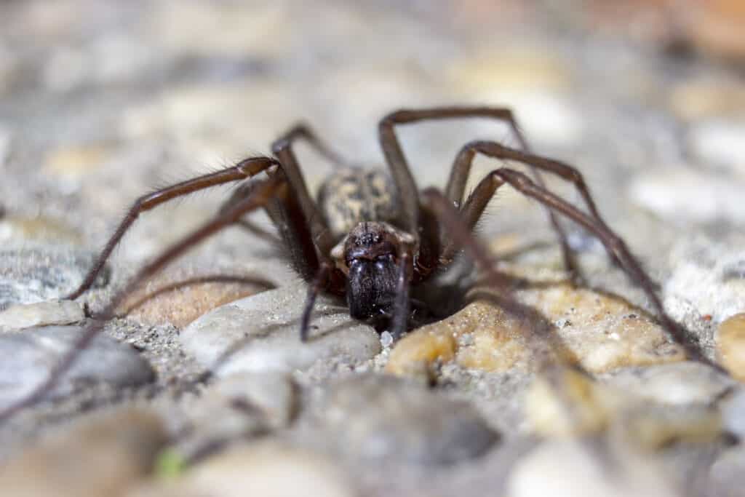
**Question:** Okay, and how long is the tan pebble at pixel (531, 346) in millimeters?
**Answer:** 19 mm

